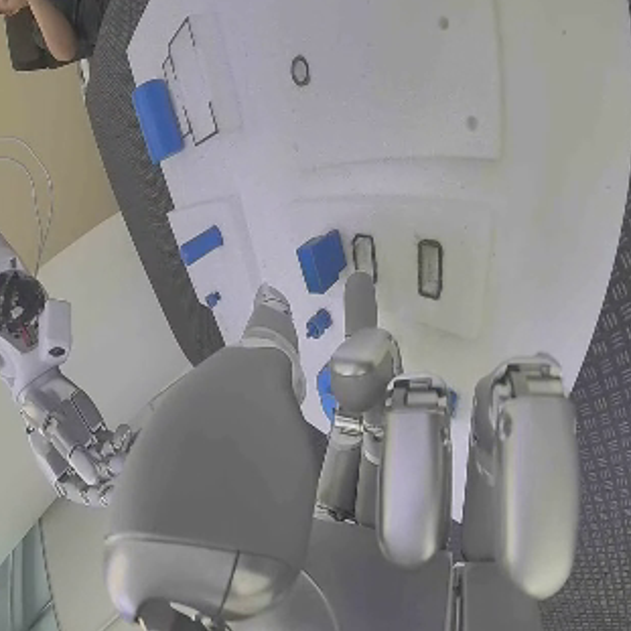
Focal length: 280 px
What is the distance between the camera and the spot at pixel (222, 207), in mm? Approximately 214 millimeters.
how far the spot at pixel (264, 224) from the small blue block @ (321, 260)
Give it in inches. 3.1 inches
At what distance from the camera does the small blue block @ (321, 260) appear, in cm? Depth: 14.1 centimeters.
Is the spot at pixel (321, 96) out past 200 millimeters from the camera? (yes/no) No.
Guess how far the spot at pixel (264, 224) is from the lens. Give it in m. That's 0.202 meters.
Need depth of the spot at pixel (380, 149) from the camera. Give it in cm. It's 11.3 centimeters away.
